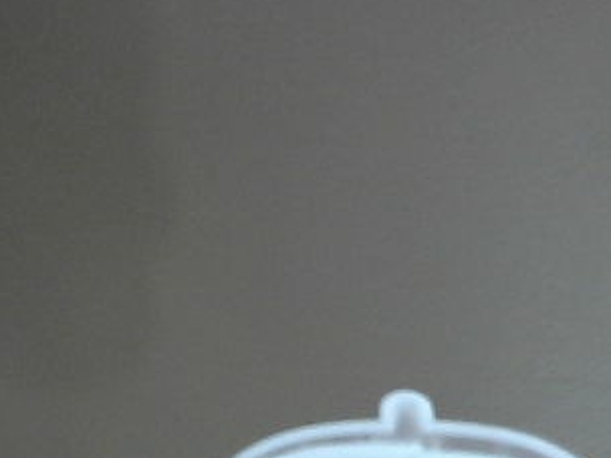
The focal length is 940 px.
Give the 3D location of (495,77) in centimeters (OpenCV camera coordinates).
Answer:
(5.3, -4.2, 26.2)

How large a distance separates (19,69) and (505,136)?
135 mm

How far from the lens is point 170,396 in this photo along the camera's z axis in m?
0.285

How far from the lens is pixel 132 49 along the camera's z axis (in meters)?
0.248

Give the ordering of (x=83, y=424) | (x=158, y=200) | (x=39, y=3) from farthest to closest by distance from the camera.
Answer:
(x=83, y=424) → (x=158, y=200) → (x=39, y=3)

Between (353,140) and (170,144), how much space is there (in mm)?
51

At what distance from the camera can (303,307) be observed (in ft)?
0.917

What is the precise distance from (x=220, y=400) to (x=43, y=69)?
11.1cm

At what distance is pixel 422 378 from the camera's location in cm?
29.1

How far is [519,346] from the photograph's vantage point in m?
0.290

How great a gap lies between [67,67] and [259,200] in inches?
2.50

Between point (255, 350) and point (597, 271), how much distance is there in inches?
4.20

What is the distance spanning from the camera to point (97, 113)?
0.828ft

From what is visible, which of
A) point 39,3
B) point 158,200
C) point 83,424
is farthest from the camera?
point 83,424

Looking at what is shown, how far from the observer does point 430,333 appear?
28.6 cm

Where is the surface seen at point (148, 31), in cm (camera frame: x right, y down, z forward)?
(-4.1, -5.2, 24.7)

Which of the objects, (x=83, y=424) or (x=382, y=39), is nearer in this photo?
(x=382, y=39)

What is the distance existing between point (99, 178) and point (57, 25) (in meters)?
0.042

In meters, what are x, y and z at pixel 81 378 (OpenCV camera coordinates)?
(-0.067, 0.045, 0.280)

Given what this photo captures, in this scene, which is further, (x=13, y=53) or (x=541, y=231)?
(x=541, y=231)

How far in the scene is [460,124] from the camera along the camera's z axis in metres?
0.265

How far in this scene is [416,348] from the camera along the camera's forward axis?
0.287 m

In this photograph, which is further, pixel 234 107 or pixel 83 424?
pixel 83 424
